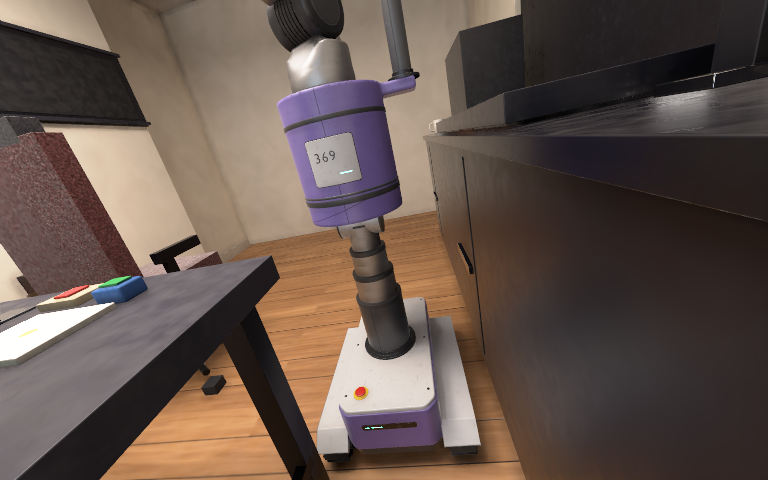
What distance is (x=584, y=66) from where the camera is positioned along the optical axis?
3.920 ft

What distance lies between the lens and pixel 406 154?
327.0cm

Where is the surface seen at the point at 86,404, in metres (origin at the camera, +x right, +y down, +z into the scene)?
(-0.302, 0.167, 0.279)

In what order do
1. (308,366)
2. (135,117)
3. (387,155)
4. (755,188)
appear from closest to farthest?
(755,188), (387,155), (308,366), (135,117)

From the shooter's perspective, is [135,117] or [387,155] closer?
[387,155]

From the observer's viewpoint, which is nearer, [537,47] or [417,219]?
[537,47]

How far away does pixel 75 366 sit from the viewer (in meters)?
0.352

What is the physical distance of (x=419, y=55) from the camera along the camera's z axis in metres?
2.909

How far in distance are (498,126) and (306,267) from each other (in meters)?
2.212

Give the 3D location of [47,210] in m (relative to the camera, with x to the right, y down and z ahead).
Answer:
(-1.172, -0.103, 0.958)

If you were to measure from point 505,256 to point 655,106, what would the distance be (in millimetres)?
321

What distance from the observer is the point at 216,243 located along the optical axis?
3.230 metres

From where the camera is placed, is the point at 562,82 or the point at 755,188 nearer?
the point at 755,188

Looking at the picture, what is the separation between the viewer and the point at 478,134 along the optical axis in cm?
58.2

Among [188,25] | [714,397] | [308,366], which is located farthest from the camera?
[188,25]

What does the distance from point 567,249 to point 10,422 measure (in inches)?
24.16

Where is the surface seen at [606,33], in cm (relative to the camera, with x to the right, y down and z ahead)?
(84.3, -78.2, 104.2)

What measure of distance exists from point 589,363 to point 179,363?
0.504 metres

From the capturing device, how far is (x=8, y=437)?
25.9 cm

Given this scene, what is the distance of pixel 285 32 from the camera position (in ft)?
2.184

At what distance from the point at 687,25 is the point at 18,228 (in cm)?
223.5

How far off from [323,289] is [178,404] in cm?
102.7

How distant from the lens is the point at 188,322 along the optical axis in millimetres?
400
